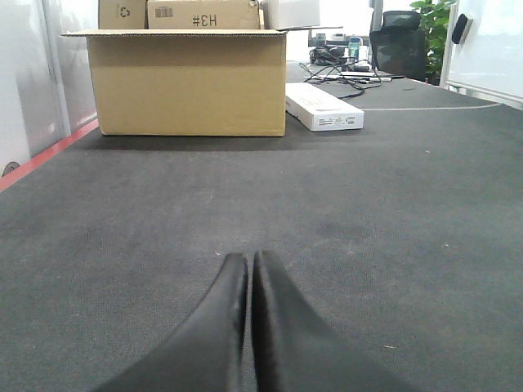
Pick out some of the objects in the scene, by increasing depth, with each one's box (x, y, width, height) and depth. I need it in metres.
brown cardboard box: [65, 29, 221, 107]; 0.926 m
white box: [285, 82, 79, 49]; 1.074 m
whiteboard: [446, 0, 77, 102]; 1.463 m
black whiteboard eraser: [452, 14, 21, 30]; 1.582 m
black cable: [299, 60, 83, 40]; 2.015 m

